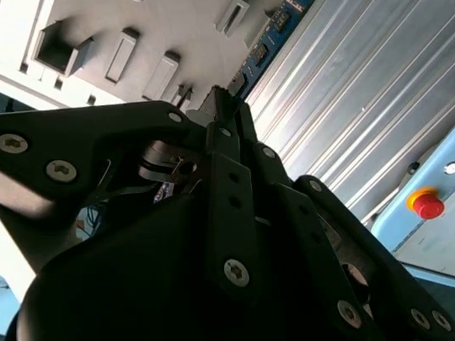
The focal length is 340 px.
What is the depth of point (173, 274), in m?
0.068
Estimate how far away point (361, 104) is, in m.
0.376
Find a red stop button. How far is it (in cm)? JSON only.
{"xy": [426, 205], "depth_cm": 37.4}
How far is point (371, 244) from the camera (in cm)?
10.6
